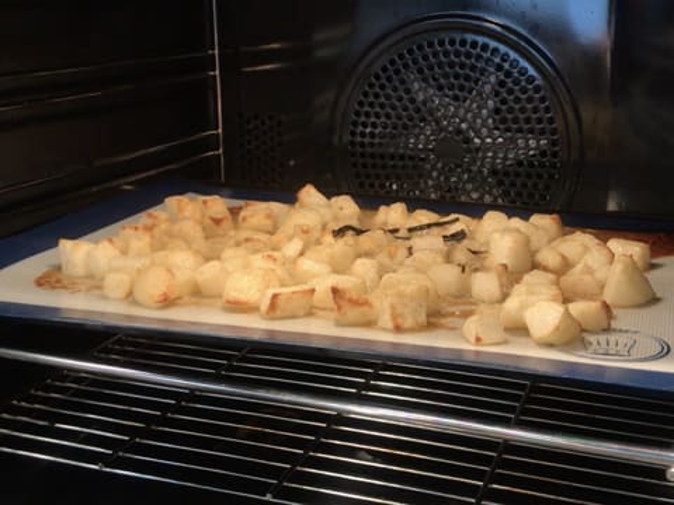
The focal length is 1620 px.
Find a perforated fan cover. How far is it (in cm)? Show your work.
Position in the image: (455, 122)
Opposite edges: (346, 105), (567, 145)
Size in the image = √((567 − 346)² + (145 − 105)²) = 225 px
Actual size ≈ 16.9 cm
Depth = focal length × actual size / size in the image = 1620 × 16.9 / 225 = 121.7 cm
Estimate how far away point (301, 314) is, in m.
0.998
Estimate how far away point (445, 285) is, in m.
1.042
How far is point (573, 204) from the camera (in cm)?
119.3
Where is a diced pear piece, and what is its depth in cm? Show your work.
Position in the image: (525, 302)
Opposite edges: (500, 319), (556, 285)
Size in the image = √((556 − 500)² + (319 − 285)²) = 66 px
Actual size ≈ 4.0 cm
Depth = focal length × actual size / size in the image = 1620 × 4.0 / 66 = 98.2 cm
